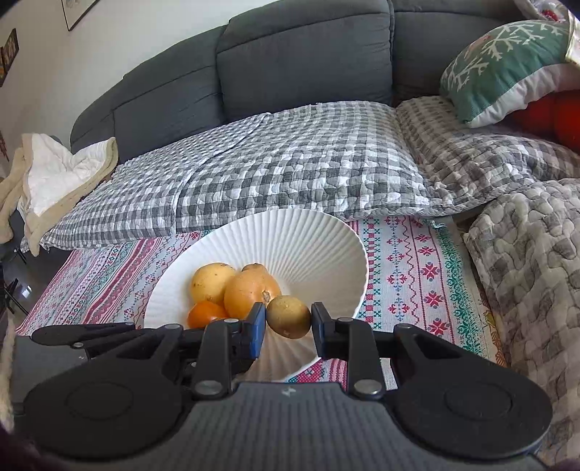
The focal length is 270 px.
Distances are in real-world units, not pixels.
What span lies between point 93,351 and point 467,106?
18.32 inches

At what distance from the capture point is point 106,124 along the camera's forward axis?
987 millimetres

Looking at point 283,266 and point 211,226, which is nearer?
point 283,266

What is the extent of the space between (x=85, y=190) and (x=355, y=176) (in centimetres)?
110.8

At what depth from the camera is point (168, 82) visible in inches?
33.09

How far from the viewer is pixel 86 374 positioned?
4.9cm

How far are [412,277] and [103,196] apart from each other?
699 millimetres

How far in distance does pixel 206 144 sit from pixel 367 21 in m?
0.569

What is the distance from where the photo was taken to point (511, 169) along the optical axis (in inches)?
8.03

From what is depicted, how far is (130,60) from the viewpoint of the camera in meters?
0.955

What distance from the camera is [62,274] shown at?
0.463m

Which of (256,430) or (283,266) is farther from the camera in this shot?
(283,266)

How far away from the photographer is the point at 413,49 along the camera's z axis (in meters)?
0.527

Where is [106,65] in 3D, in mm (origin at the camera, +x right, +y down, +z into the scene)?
(-1008, -1002, 984)

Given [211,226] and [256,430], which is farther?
[211,226]

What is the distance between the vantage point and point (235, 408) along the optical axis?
0.162 ft

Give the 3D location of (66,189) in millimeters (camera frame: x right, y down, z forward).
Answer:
(-997, -254, 889)

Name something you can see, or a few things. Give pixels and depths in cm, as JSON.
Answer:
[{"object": "smaller olive-brown fruit", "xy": [289, 316], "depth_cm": 13.6}]
